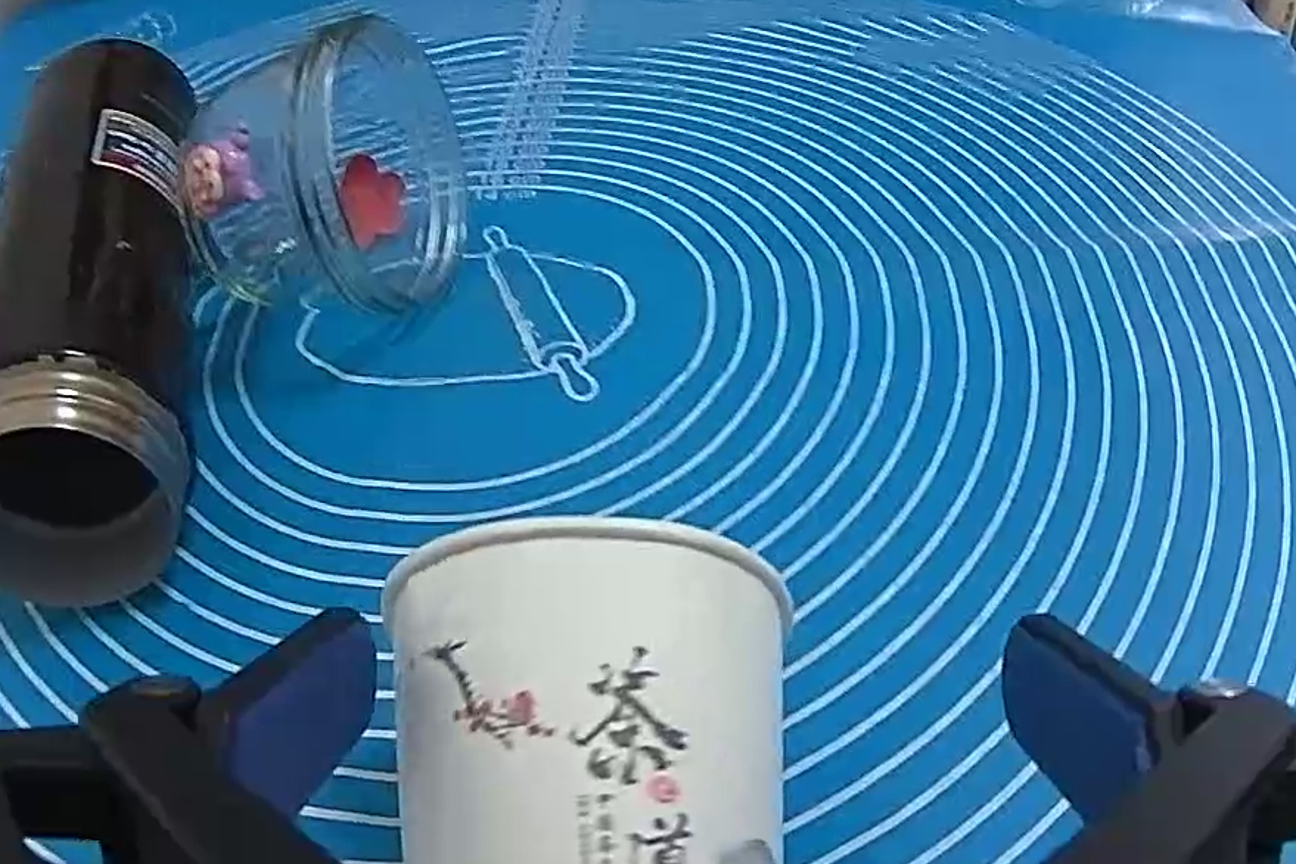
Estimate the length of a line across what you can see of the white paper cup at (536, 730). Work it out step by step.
Real span ~ 5.5 cm
Edges: (398, 741), (783, 712)
Apparent span = sqrt((783 - 398)**2 + (741 - 712)**2) = 386 px
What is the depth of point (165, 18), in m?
0.505
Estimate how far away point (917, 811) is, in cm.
18.7
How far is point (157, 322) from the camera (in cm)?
23.7
